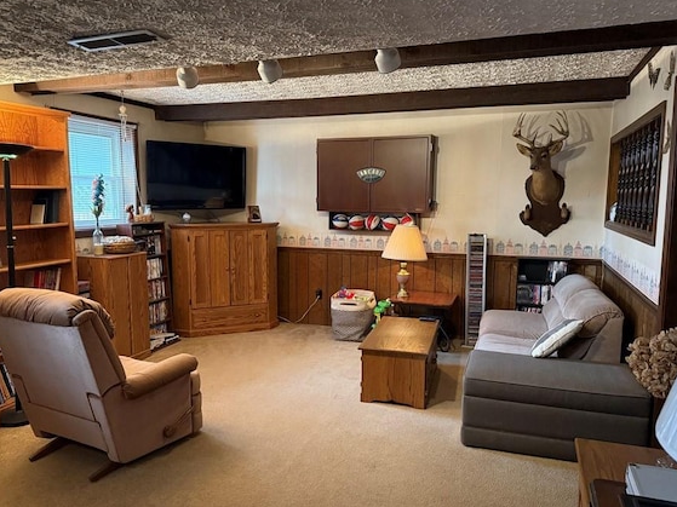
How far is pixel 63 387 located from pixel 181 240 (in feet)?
8.89

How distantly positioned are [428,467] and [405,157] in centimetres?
323

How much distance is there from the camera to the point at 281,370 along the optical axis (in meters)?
4.23

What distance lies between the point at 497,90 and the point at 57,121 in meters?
3.62

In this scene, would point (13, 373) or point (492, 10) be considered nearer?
point (492, 10)

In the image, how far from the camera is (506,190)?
200 inches

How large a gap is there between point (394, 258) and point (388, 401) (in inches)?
64.2

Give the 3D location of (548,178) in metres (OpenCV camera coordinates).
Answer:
(1.99, -0.71, 4.86)

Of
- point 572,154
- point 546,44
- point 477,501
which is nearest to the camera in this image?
point 477,501

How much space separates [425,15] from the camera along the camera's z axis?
136 centimetres

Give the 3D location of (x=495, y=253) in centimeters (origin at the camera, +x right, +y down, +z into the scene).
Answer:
(159, 0, 516)

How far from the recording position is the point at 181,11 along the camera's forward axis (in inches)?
52.2

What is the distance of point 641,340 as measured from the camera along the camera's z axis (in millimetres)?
2066

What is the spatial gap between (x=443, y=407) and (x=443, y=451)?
650 millimetres

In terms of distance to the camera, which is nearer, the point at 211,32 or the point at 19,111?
the point at 211,32

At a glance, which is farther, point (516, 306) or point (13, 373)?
point (516, 306)

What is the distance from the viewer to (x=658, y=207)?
310cm

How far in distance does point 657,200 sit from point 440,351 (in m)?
2.37

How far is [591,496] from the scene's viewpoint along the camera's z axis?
1348 millimetres

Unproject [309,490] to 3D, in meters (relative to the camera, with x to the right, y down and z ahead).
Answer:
(-0.15, 1.20, 2.52)

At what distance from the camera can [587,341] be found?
3309mm

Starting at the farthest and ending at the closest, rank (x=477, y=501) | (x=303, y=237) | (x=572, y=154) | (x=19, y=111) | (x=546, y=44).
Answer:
(x=303, y=237) > (x=572, y=154) > (x=19, y=111) > (x=546, y=44) > (x=477, y=501)

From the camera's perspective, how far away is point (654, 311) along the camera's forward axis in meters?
3.02
